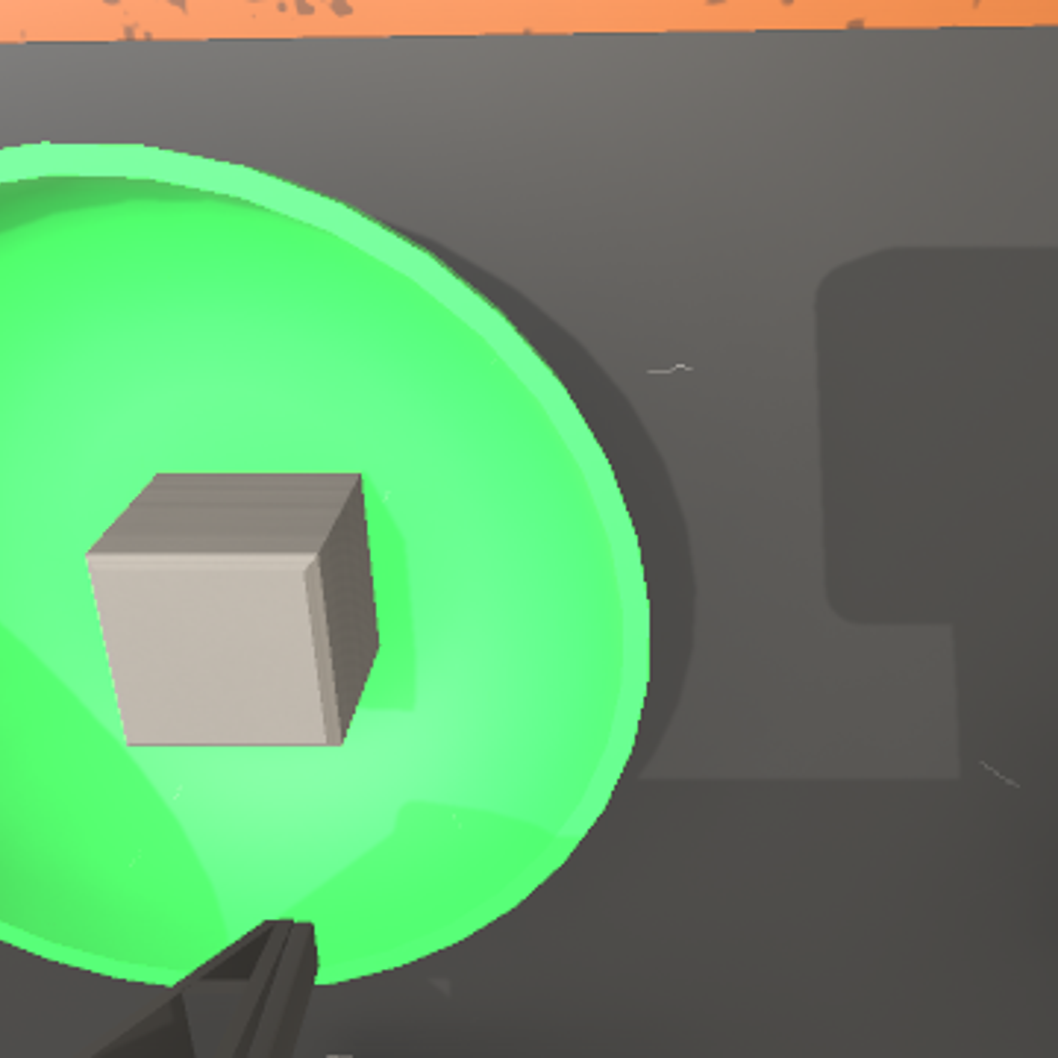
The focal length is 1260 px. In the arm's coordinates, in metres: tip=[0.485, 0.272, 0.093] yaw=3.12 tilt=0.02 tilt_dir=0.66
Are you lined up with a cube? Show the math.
Cube: at (239, 609)
Going straight down, the gripper lands at: (707, 669)
Error right in the picture ≈ -0.056 m
Error up in the picture ≈ 0.027 m
Picture right, in the arm's axes = (cos(yaw), sin(yaw)) = (cos(3.12), sin(3.12)) = (-1.000, 0.022)
Picture up, in the arm's axes = (-sin(yaw), cos(yaw)) = (-0.022, -1.000)
Move = error right × picture right + error up × picture up = -0.056 × (-1.000, 0.022) + 0.027 × (-0.022, -1.000) = (0.055, -0.028) m
Target = tip + move = (0.485, 0.272) + (0.055, -0.028) = (0.540, 0.244) m
Distance to move = √(0.055² + (-0.028)²) = 0.062 m
Lined up (within 0.02 m)? 0.062 ≥ 0.02, so no
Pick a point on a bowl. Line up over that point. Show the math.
Bowl: at (19, 427)
Going straight down, the gripper lands at: (707, 669)
Error right in the picture ≈ -0.090 m
Error up in the picture ≈ 0.039 m
Picture right, in the arm's axes = (cos(yaw), sin(yaw)) = (cos(3.12), sin(3.12)) = (-1.000, 0.022)
Picture up, in the arm's axes = (-sin(yaw), cos(yaw)) = (-0.022, -1.000)
Move = error right × picture right + error up × picture up = -0.090 × (-1.000, 0.022) + 0.039 × (-0.022, -1.000) = (0.089, -0.041) m
Target = tip + move = (0.485, 0.272) + (0.089, -0.041) = (0.574, 0.231) m
Distance to move = √(0.089² + (-0.041)²) = 0.098 m
Lined up to begin with (within 0.02 m)? 0.098 ≥ 0.02, so no
